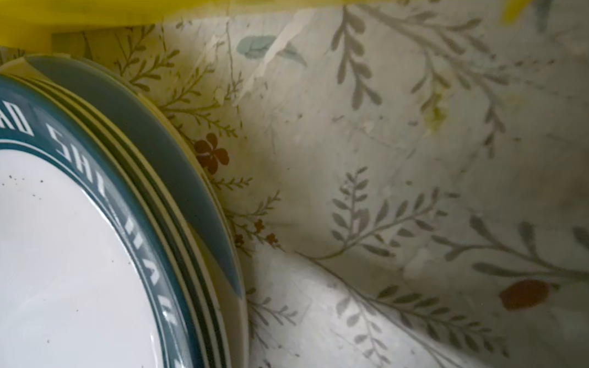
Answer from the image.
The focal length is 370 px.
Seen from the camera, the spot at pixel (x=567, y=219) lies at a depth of 0.112 metres.
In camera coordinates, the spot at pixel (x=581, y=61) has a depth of 0.108 metres.
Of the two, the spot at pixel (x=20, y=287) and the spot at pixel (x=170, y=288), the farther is the spot at pixel (x=20, y=287).
